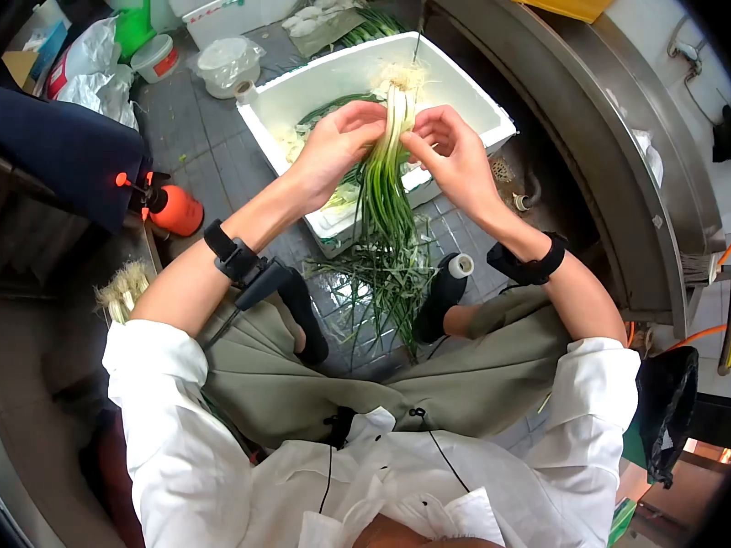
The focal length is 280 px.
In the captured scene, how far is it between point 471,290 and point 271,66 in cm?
120.4

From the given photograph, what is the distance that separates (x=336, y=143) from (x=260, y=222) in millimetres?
105

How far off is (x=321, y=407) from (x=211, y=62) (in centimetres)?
115.6

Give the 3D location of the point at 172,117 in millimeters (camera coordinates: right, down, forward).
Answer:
(-820, -680, 849)

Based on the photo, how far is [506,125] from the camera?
59.5cm

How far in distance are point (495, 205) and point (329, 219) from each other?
1.118 ft

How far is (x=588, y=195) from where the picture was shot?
2.128 feet

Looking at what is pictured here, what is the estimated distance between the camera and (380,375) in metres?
0.80

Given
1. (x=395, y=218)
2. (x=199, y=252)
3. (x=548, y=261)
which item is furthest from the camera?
(x=395, y=218)

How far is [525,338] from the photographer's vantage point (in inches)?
14.00

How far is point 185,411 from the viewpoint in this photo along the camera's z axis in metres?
0.19

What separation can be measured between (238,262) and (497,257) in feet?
0.98

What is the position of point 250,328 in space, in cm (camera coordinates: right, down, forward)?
(-15.6, 7.4, 35.2)

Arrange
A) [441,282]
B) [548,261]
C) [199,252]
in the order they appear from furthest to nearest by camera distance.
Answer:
[441,282] → [548,261] → [199,252]

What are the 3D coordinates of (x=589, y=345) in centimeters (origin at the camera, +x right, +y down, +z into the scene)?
(26.6, 8.3, 24.3)

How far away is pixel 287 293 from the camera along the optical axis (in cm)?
78.2

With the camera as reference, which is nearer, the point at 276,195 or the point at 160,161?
the point at 276,195

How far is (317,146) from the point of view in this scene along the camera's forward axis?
9.62 inches

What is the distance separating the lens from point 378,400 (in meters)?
0.42

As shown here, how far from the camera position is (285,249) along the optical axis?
813 mm

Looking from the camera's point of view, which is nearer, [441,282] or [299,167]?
[299,167]

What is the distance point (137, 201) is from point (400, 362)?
2.915ft

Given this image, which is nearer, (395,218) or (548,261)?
(548,261)
